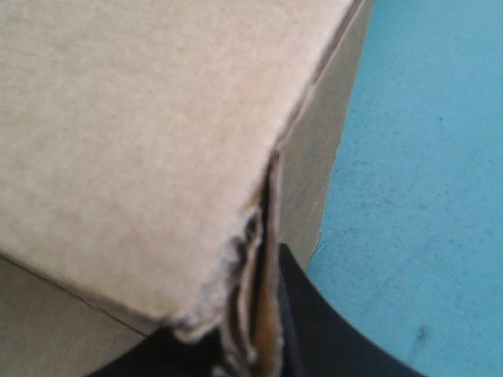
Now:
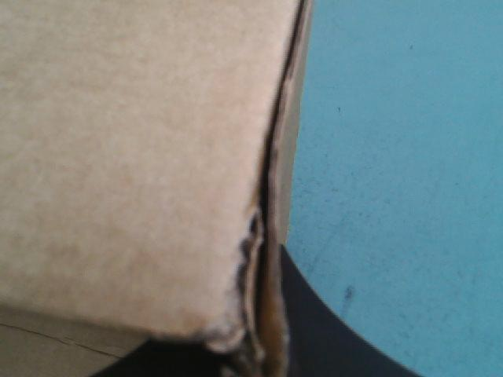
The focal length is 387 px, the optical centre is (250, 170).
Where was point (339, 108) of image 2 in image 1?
[441, 118]
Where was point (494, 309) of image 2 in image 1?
out of view
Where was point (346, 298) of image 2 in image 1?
[418, 339]
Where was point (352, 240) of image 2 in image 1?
[436, 270]
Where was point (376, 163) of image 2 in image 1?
[479, 186]
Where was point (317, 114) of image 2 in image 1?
[414, 120]
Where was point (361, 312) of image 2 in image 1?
[435, 362]
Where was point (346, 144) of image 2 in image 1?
[445, 158]
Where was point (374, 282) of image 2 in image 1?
[458, 328]
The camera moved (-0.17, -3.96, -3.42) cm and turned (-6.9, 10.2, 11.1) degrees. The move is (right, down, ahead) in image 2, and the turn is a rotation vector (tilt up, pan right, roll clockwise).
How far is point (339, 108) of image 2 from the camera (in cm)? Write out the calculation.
Same point in image 1: (441, 118)
Lens distortion: small
With the camera's turn undone = (441, 118) rotated by (6.9, -10.2, -11.1) degrees = (349, 46)
Shift in y = 46 - 108 = -62 px
Pixels from centre = 46 - 170 = -124 px
Depth = (focal length · move down - pixels from centre · move ahead) / shift = (387 · (-3.96) - (-124) · (-3.42)) / (-62) = (-1532.52 - 424.08) / (-62) = -1956.6 / (-62) = 31.6 cm
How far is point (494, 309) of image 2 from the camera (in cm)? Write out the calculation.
Same point in image 1: out of view, so can't triangulate
Depth by eye ≈ 27.5 cm
